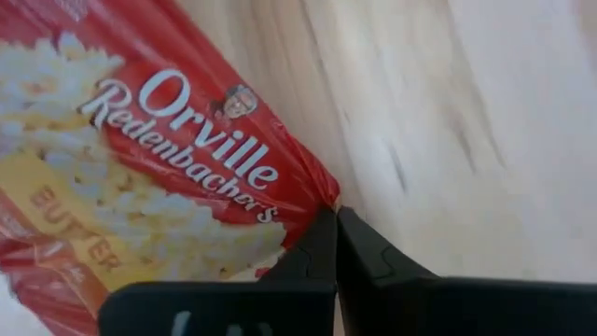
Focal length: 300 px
What's the distance from my viewpoint to the surface at <257, 71> (millimetres)? about 111 mm
Give the depth of the surface at <390, 298> relative to the camera. I need it in millimetres. about 53 mm
What's the range from the camera to the surface at <225, 254> (millimetres)? about 108 mm
camera to the surface at <300, 194> distance pls
I need it in millimetres. about 109 mm
The surface at <561, 211> from the surface at <300, 194>, distance (millimetres)? about 85 mm
dist the surface at <225, 254> to the surface at <271, 161> (millimetres)? about 37 mm
